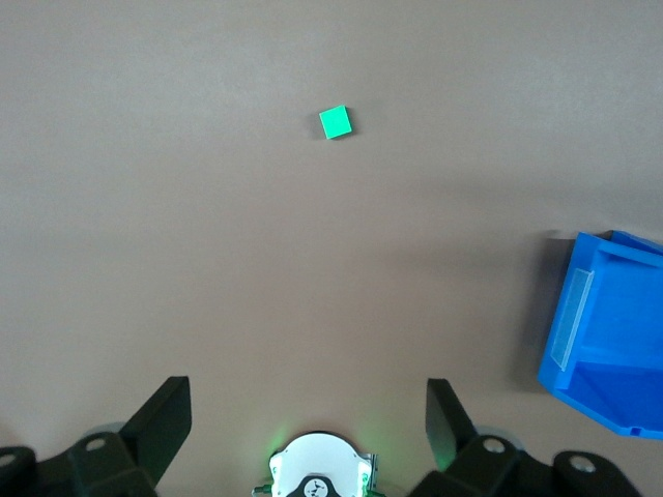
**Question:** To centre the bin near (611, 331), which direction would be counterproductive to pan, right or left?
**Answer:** left

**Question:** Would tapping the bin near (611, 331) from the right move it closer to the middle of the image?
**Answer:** yes

